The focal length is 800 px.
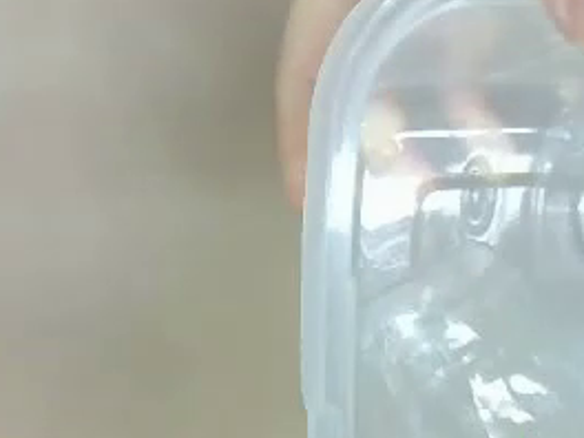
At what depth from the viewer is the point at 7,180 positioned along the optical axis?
37.7 cm

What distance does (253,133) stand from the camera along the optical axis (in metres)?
0.397

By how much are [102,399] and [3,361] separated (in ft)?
0.176

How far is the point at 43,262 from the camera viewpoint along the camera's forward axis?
0.380 meters

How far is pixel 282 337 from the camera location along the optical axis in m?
0.401

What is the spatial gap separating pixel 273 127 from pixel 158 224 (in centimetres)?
7.4

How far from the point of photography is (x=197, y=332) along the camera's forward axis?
0.394 metres

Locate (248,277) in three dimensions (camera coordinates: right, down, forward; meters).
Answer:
(-0.022, 0.029, 0.398)

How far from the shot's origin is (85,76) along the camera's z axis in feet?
1.256

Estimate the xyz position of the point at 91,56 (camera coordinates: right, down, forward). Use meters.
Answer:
(-0.099, -0.081, 0.383)

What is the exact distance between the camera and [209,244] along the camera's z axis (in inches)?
15.52

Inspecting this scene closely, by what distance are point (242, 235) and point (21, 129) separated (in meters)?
0.122

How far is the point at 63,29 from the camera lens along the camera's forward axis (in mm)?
381

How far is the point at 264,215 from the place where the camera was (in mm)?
399

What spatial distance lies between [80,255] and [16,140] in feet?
0.213

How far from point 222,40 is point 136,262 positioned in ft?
0.383

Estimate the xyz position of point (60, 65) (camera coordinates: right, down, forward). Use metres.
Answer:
(-0.114, -0.077, 0.381)
